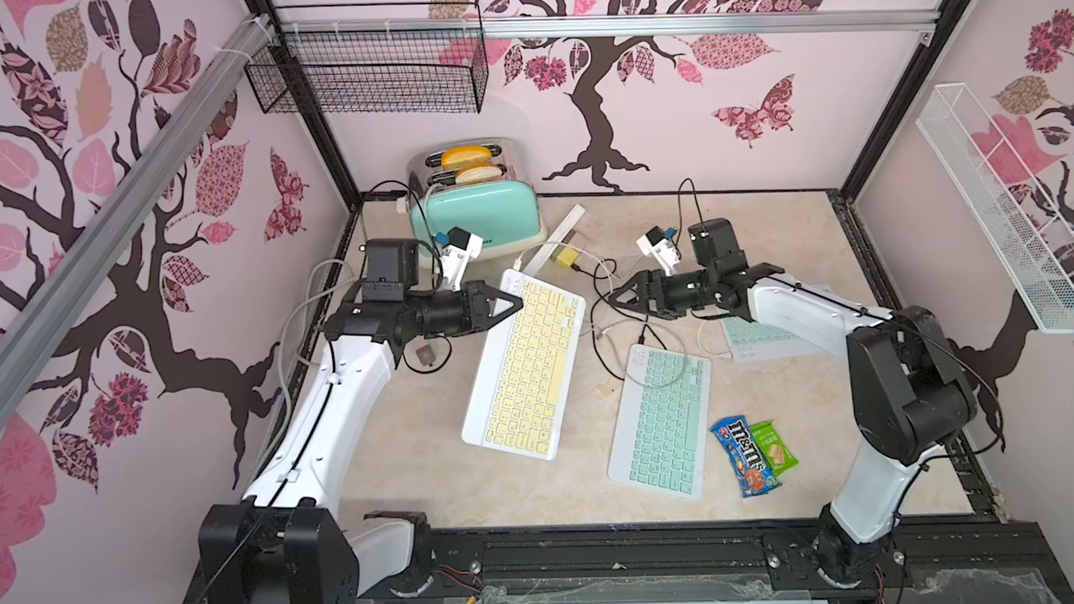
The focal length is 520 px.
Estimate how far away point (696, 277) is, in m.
0.806
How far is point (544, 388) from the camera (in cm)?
76.3
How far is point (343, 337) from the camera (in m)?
0.544
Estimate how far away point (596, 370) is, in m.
0.971
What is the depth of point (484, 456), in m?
0.853
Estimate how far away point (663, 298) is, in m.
0.795
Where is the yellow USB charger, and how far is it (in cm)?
(565, 255), 108.9 cm
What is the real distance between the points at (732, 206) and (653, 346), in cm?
42.8
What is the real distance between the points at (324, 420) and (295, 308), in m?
0.654
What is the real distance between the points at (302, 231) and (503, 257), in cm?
41.1
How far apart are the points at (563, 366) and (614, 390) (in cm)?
17.3
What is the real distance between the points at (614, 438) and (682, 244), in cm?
44.9
